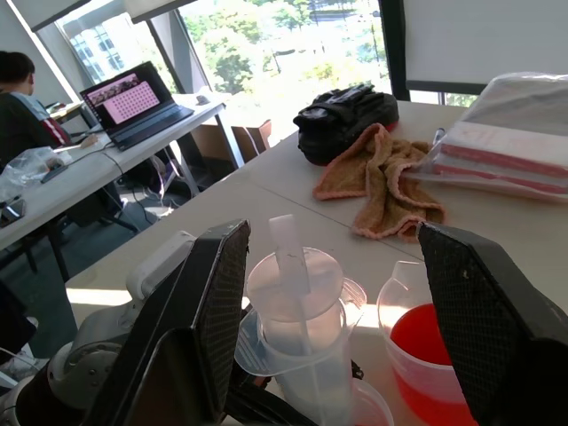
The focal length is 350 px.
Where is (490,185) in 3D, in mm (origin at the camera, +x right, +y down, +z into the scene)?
(281, -32, 464)

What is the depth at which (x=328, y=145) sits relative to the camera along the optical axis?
0.664 metres

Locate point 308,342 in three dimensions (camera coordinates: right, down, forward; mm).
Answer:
(13, 61, 160)

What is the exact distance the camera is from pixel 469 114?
0.541 meters

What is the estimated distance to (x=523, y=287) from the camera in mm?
63

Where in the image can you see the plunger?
[286, 248]

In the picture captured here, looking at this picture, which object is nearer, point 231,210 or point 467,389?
point 467,389

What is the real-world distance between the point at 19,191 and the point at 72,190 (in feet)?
1.195

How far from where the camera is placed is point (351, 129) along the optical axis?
66.2 centimetres

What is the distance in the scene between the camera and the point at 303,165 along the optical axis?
722 millimetres

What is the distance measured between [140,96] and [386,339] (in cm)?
159.0

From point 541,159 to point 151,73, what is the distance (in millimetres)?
1564

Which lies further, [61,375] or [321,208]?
[321,208]

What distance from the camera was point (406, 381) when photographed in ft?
0.856

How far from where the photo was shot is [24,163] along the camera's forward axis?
1.452 meters

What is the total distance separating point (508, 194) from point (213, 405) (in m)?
0.521

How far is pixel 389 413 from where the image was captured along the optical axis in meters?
0.222

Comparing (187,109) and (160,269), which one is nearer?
(160,269)
